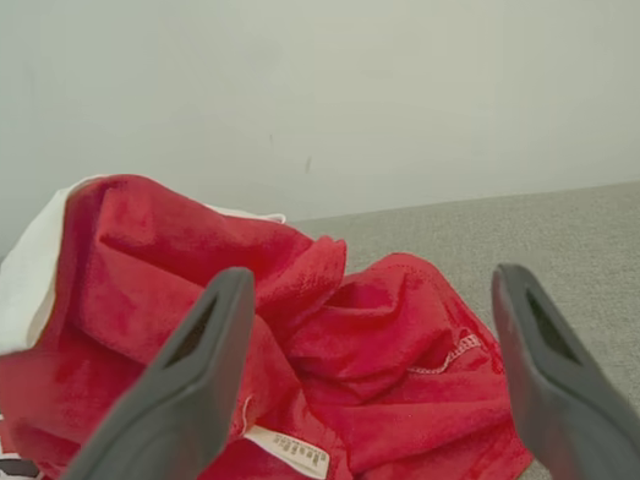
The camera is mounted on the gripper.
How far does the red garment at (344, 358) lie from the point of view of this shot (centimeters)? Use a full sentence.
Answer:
From the lens, the red garment at (344, 358) is about 26.5 cm away.
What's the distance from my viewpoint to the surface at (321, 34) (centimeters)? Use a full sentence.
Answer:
The estimated depth of the surface at (321, 34) from the camera is 58.9 cm.
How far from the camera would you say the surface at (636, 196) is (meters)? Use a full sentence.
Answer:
In camera coordinates, the surface at (636, 196) has a depth of 0.421 m.
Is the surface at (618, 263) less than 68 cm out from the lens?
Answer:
yes
